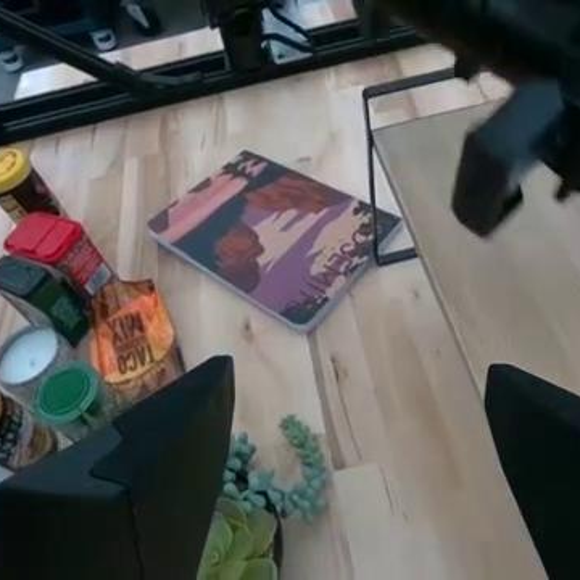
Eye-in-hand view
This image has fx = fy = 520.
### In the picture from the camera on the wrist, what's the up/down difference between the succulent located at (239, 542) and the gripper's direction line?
6.8 inches down

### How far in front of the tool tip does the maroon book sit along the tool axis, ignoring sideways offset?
16.5 inches

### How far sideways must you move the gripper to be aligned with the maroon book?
2.4 inches to the left

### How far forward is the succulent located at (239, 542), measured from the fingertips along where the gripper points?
4.8 inches

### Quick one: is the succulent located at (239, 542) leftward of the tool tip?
Yes

